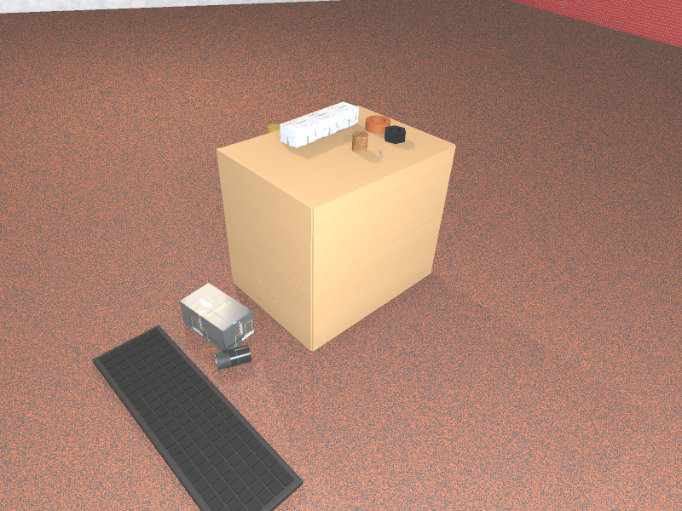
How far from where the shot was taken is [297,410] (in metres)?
0.818

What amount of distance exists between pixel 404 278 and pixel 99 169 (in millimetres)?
1031

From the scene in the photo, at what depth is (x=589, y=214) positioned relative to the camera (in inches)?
54.12

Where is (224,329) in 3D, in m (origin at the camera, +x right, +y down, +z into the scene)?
(-0.213, 0.135, 0.878)

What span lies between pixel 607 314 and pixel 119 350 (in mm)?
1001

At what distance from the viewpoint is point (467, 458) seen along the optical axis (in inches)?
29.92

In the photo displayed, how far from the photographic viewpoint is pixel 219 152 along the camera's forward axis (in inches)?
34.50

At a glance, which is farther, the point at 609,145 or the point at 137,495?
the point at 609,145

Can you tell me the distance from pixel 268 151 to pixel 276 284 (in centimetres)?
25.0

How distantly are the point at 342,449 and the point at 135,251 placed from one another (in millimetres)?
705

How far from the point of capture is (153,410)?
79.1cm

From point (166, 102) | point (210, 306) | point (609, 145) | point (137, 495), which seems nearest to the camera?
point (137, 495)

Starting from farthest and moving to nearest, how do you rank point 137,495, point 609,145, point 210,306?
point 609,145, point 210,306, point 137,495

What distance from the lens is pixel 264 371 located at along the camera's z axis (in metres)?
0.881

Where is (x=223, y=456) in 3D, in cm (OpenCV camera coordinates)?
(-17.9, 30.6, 73.1)

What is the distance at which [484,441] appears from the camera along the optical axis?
785mm

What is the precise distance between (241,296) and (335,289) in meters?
0.264

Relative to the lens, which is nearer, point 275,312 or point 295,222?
point 295,222

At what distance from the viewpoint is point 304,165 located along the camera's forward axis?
2.764 ft

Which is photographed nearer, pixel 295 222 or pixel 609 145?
pixel 295 222

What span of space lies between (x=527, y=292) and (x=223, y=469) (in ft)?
2.440

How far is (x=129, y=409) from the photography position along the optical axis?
79.3 cm

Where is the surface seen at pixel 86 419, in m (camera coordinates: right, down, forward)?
(-0.419, 0.270, 0.789)
